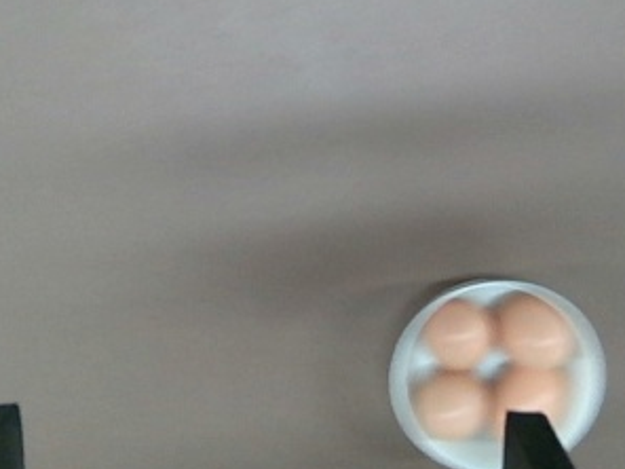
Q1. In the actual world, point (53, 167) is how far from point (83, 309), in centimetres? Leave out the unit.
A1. 9.5

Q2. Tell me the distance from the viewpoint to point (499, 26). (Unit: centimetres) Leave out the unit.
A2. 49.3

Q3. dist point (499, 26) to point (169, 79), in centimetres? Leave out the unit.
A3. 20.8

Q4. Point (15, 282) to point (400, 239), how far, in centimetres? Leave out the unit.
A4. 25.1

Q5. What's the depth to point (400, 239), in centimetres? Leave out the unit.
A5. 52.7

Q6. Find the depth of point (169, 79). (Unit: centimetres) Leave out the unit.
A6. 50.8

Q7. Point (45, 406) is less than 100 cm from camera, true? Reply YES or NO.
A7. YES.

